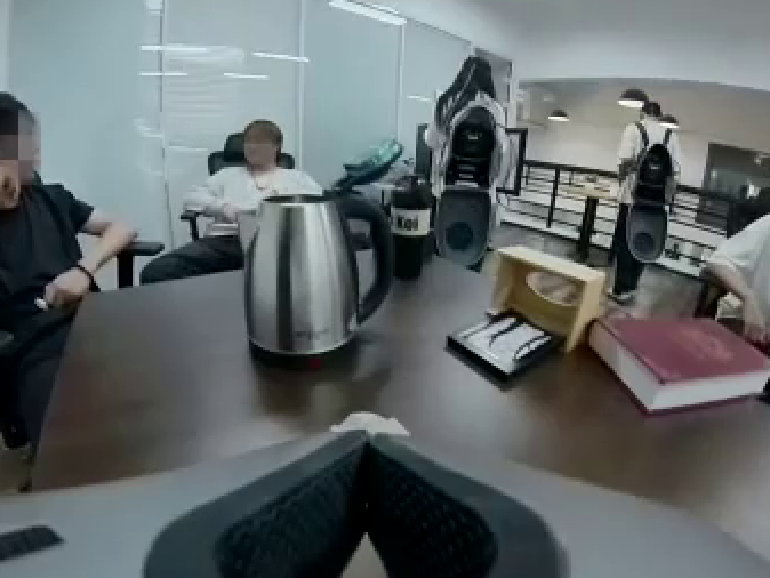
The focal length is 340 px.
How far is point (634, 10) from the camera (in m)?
2.83
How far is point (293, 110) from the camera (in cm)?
275.7
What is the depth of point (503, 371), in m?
0.42
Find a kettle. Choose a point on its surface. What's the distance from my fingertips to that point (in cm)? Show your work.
Where the fingertips would meet: at (351, 430), depth: about 10.7 cm
Kettle: at (305, 307), depth: about 40.3 cm
Ahead = object depth - fingertip depth = 40.3 - 10.7 = 29.6 cm
Right of the fingertips: about -7.3 cm
Down from the fingertips: about -0.7 cm
Straight-line distance = sqrt(ahead^2 + right^2 + down^2) = sqrt(29.6^2 + (-7.3)^2 + (-0.7)^2) = 30.5 cm
